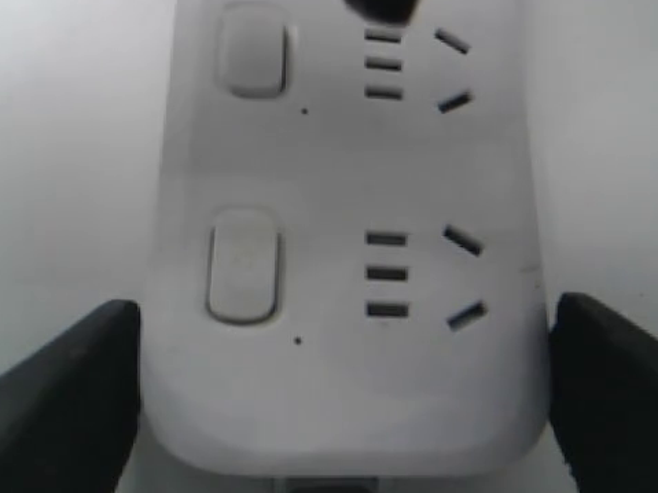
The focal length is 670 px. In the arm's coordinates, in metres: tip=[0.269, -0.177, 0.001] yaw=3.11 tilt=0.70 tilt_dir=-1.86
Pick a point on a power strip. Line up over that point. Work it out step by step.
Power strip: pixel (394, 354)
Where the gripper would land: (349, 373)
Offset right in the image: about 0.006 m
Offset up in the image: about 0.002 m
Image right, in the arm's axes = (cos(yaw), sin(yaw)) = (cos(3.11), sin(3.11)) = (-1.000, 0.032)
Image up, in the arm's axes = (-sin(yaw), cos(yaw)) = (-0.032, -1.000)
Move = offset right * image right + offset up * image up = 0.006 * (-1.000, 0.032) + 0.002 * (-0.032, -1.000) = (-0.006, -0.002) m
Target = tip + move = (0.269, -0.177) + (-0.006, -0.002) = (0.263, -0.179) m
Length of the move = sqrt((-0.006)^2 + (-0.002)^2) = 0.006 m
Lined up already (within 0.02 m)? 0.006 < 0.02, so yes
